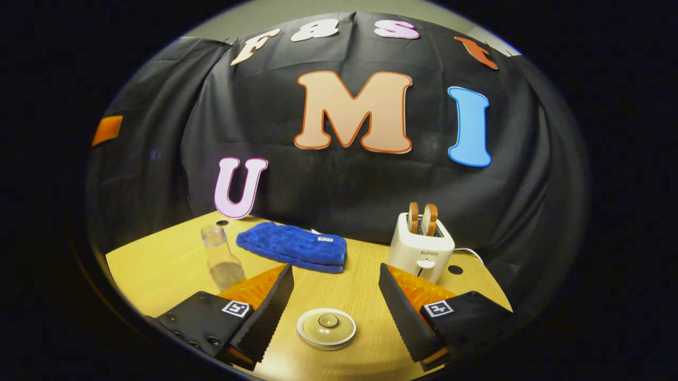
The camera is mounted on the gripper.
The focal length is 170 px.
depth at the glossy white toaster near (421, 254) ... 27.1 centimeters
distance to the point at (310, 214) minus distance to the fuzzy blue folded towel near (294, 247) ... 18.9 centimeters
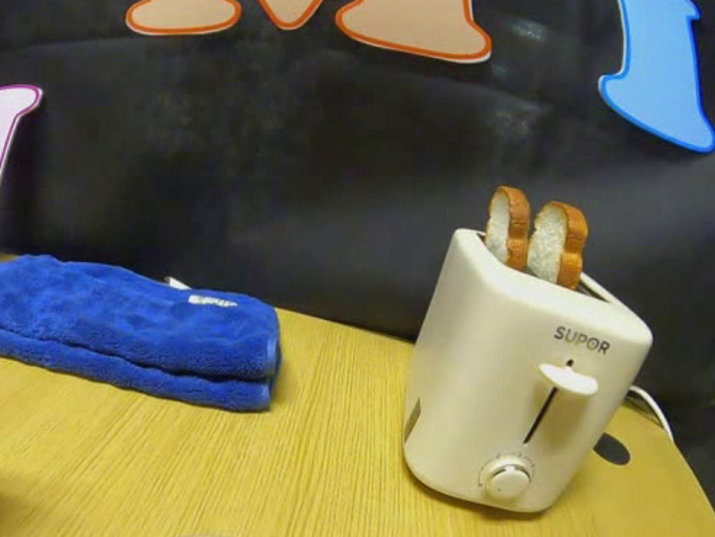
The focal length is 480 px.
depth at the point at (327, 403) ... 37.5 centimeters
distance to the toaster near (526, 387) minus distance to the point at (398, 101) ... -21.6 centimeters
